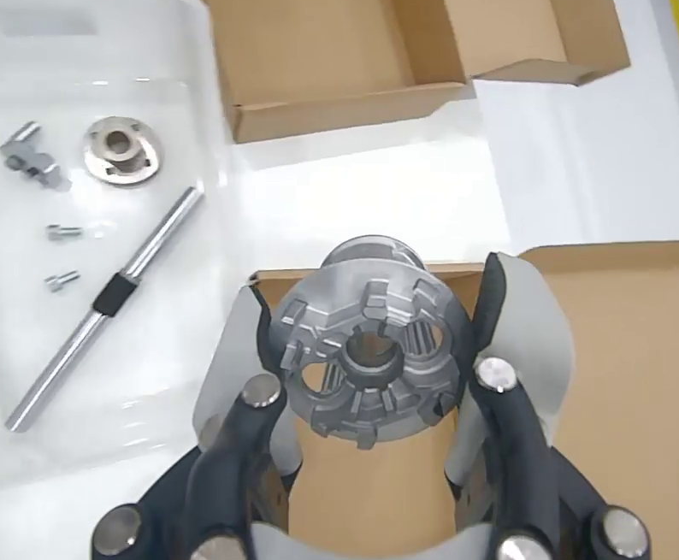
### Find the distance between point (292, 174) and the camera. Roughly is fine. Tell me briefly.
390 millimetres.

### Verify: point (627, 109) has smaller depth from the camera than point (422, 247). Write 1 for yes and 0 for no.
0

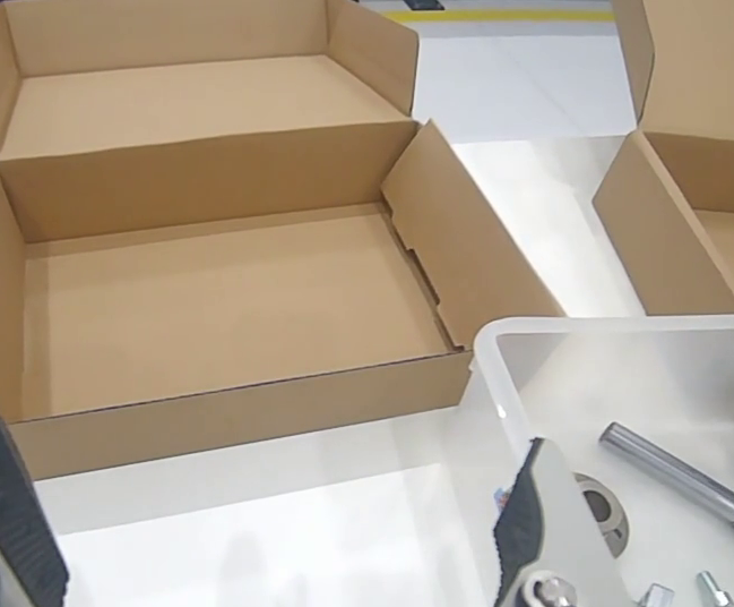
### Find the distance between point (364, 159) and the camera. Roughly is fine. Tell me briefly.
476 millimetres.

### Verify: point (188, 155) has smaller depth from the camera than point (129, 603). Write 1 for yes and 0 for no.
0

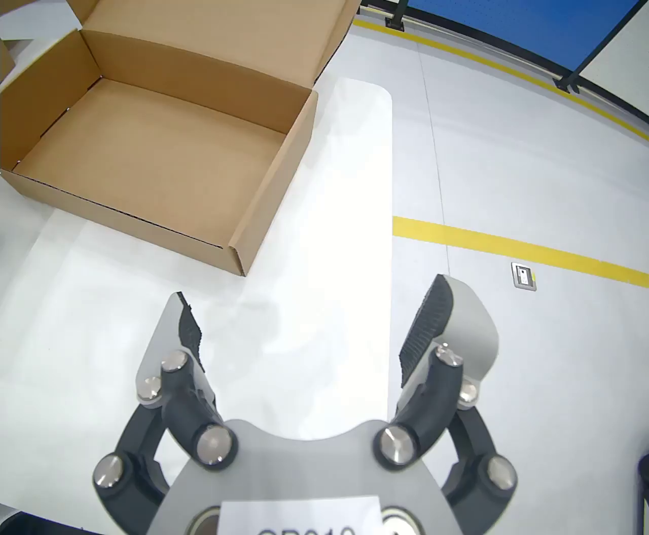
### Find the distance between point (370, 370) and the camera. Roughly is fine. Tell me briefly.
237 millimetres.

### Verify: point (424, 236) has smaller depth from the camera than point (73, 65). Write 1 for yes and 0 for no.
0

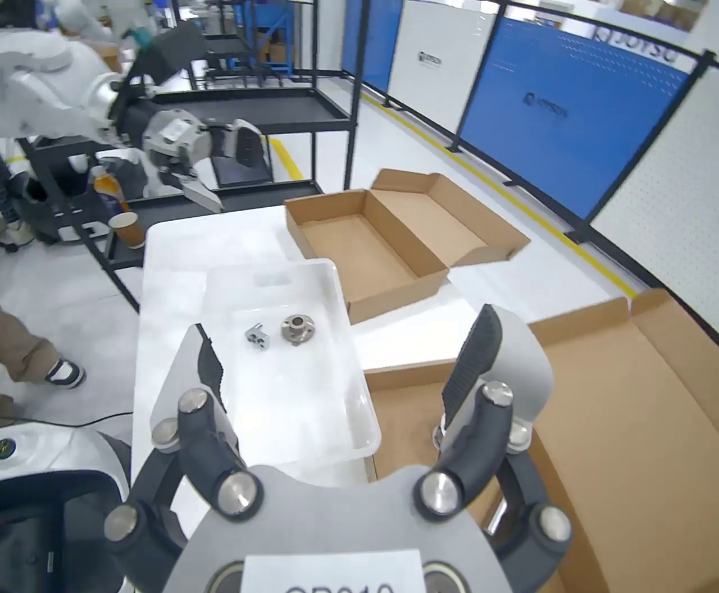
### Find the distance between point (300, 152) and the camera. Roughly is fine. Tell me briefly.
2213 millimetres.

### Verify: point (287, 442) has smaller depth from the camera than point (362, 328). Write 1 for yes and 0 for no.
1

